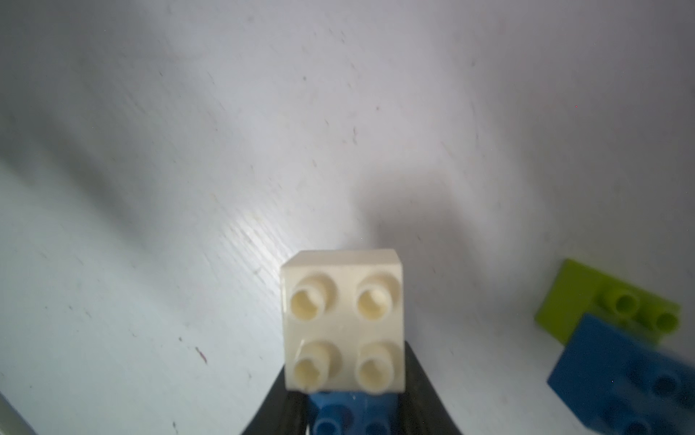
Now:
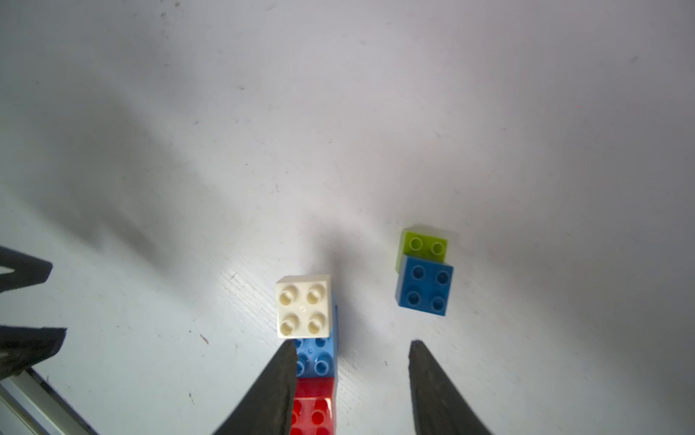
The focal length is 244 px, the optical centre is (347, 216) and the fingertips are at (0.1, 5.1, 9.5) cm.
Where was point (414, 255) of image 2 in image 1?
[609, 321]
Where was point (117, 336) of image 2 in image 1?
[67, 322]
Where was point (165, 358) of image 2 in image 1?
[140, 368]
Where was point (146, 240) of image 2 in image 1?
[112, 183]
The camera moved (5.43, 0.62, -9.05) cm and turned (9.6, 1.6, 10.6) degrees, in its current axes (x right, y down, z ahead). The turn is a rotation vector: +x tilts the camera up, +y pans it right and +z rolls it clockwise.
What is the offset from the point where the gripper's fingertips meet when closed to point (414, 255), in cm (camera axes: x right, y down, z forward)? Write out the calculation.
Same point in image 1: (609, 321)
Lens distortion: small
Corrected for the turn = (609, 321) rotated by (-9.6, -1.6, -10.6) degrees = (632, 315)
Shift in x = 632 − 414 = 218 px
Pixels from centre = 632 − 347 = 285 px
Depth = (focal length × move right − pixels from centre × move ahead) ÷ shift = (244 × 5.43 − 285 × (-9.05)) ÷ 218 = (1324.92 − (-2579.25)) ÷ 218 = 3904.17 ÷ 218 = 17.9 cm
Right of the camera ≈ 4.9 cm
Down from the camera ≈ 2.6 cm
Offset = (right, down, depth) − fingertips = (4.9, 2.6, 17.9) − (0.1, 5.1, 9.5) = (4.8, -2.5, 8.4) cm
If I closed now, would that point be between the fingertips? no
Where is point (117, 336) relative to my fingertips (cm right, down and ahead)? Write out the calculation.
Same point in image 1: (67, 322)
Lens distortion: small
Corrected for the turn = (67, 322) rotated by (-9.6, -1.6, -10.6) degrees = (48, 441)
Shift in y = 441 − 336 = 105 px
Pixels from centre = 441 − 216 = 225 px
Depth = (focal length × move down − pixels from centre × move ahead) ÷ shift = (244 × 0.62 − 225 × (-9.05)) ÷ 105 = (151.28 − (-2036.25)) ÷ 105 = 2187.53 ÷ 105 = 20.8 cm
Right of the camera ≈ -19.7 cm
Down from the camera ≈ 9.6 cm
Offset = (right, down, depth) − fingertips = (-19.7, 9.6, 20.8) − (0.1, 5.1, 9.5) = (-19.8, 4.5, 11.3) cm
If I closed now, would that point be between the fingertips? no
